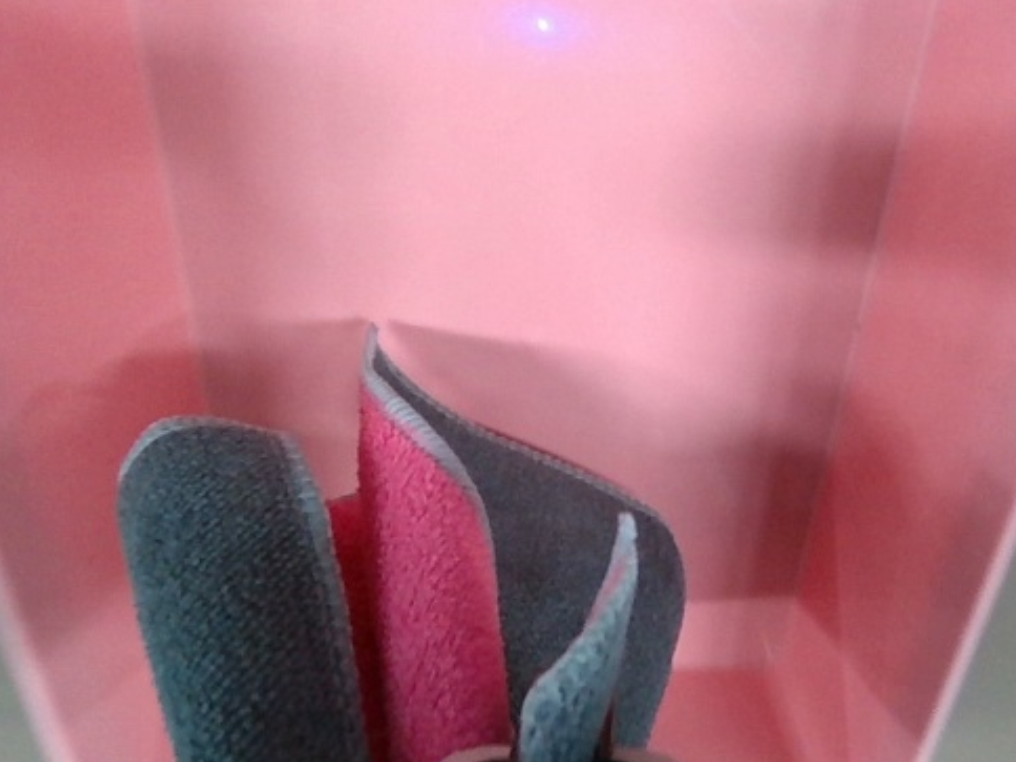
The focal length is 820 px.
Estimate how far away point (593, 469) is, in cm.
29.5
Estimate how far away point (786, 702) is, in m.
0.330
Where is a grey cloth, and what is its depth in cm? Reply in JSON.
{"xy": [227, 534], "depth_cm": 16.4}
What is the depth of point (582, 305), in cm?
26.5
